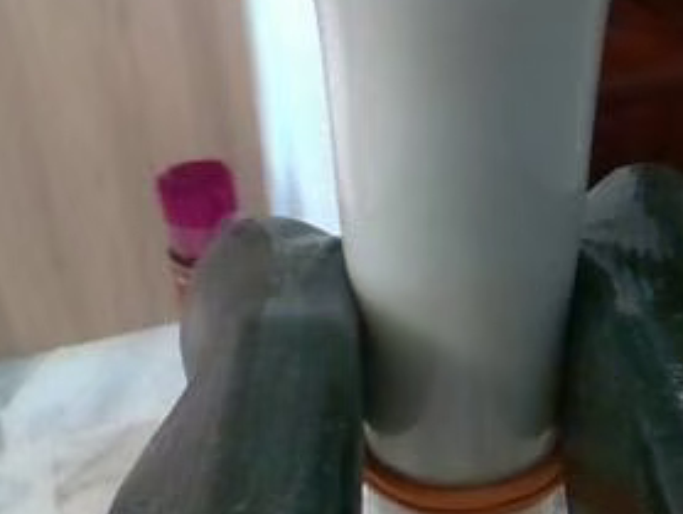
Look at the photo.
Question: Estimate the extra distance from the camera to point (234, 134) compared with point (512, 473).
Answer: 1.072 meters

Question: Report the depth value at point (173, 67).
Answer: 1.099 meters

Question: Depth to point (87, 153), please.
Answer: 1.133 meters

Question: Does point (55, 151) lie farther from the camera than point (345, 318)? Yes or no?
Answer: yes

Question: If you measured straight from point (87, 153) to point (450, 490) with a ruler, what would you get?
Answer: 1.088 meters

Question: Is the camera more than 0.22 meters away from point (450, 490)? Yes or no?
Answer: no

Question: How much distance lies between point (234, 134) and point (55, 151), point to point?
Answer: 0.200 meters

